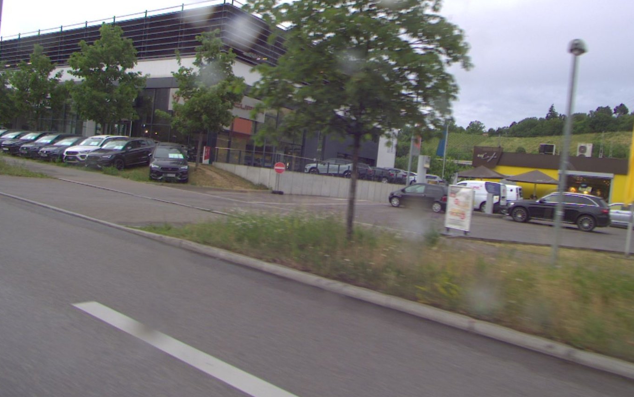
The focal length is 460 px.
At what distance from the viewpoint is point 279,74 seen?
8184mm

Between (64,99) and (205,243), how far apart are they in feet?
113

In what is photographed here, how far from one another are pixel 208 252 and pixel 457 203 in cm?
819

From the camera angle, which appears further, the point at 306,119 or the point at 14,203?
the point at 14,203

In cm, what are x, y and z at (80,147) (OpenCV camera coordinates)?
(-1320, -277, 2597)

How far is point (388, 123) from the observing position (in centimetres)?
747

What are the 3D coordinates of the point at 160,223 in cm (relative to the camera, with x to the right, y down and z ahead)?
(-337, 52, 1005)

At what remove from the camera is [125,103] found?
104 ft

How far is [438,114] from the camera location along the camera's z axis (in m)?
9.27

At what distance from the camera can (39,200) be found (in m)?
12.9

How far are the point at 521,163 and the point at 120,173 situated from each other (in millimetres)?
26190

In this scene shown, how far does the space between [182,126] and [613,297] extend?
920 inches

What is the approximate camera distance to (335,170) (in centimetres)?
3377

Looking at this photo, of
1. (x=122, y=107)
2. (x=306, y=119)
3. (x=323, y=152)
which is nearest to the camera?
(x=306, y=119)

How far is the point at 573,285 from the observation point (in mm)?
6198

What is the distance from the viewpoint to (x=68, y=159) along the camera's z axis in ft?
84.2

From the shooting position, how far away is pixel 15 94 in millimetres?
36673

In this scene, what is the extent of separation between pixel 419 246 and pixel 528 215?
16318 mm

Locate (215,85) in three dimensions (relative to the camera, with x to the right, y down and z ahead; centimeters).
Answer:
(-545, -586, 2467)

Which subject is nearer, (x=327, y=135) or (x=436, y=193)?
(x=327, y=135)

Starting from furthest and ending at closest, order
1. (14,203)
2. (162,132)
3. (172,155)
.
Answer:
(162,132) → (172,155) → (14,203)

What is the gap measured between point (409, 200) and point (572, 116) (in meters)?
16.5

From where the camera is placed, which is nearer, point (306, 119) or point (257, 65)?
point (257, 65)
